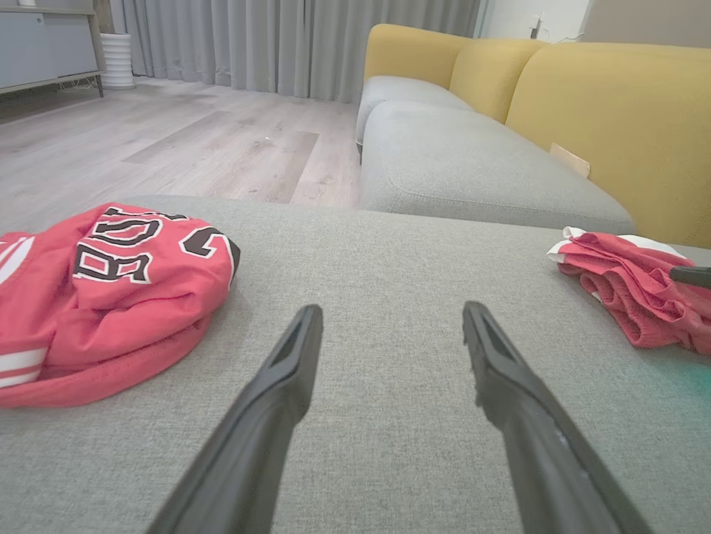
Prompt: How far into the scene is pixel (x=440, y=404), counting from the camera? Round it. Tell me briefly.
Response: I'd say 0.22 m.

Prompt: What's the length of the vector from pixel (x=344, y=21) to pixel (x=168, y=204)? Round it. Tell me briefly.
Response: My estimate is 3.56 m.

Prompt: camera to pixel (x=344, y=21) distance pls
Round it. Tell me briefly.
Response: Pixel (x=344, y=21) sits about 3.31 m away.

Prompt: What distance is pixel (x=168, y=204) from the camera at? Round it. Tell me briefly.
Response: Pixel (x=168, y=204) sits about 0.46 m away.

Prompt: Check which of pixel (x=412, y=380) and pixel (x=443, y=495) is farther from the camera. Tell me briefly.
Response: Looks like pixel (x=412, y=380).

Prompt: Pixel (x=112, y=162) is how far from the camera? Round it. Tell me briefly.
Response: Somewhere near 1.59 m.

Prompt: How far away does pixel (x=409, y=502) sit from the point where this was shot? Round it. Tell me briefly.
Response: Pixel (x=409, y=502) sits about 0.18 m away.

